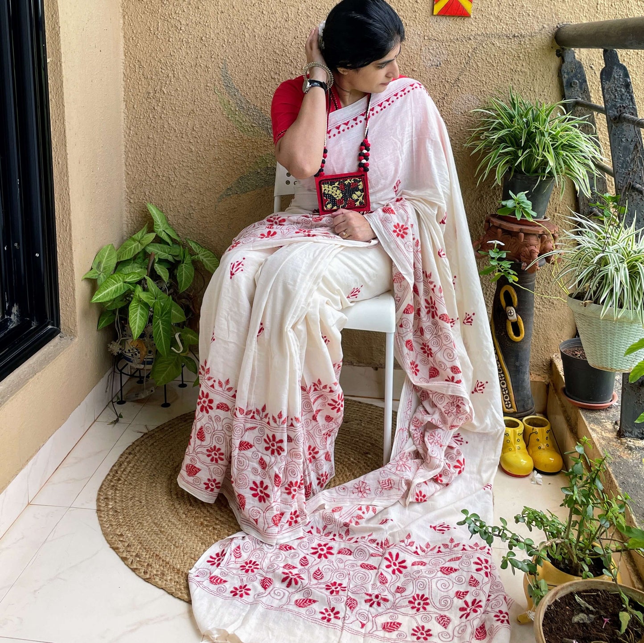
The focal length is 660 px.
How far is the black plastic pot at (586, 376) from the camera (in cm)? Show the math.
Endpoints: (579, 338), (579, 401)
Physical span ~ 21.4 cm
Apparent span = 401 - 338 = 63 px
Depth = focal length * physical span / apparent span = 660 * 21.4 / 63 = 224.2 cm
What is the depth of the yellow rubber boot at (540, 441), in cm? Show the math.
Endpoints: (531, 415), (551, 474)
Physical span ~ 20.9 cm
Apparent span = sqrt((551 - 531)**2 + (474 - 415)**2) = 62 px
Depth = focal length * physical span / apparent span = 660 * 20.9 / 62 = 222.5 cm
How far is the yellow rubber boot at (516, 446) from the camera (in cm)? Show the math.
Endpoints: (516, 418), (516, 477)
Physical span ~ 19.4 cm
Apparent span = 477 - 418 = 59 px
Depth = focal length * physical span / apparent span = 660 * 19.4 / 59 = 217.0 cm
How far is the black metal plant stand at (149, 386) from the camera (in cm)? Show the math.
Endpoints: (118, 389), (177, 394)
Physical span ~ 22.6 cm
Apparent span = sqrt((177 - 118)**2 + (394 - 389)**2) = 59 px
Depth = focal length * physical span / apparent span = 660 * 22.6 / 59 = 252.8 cm
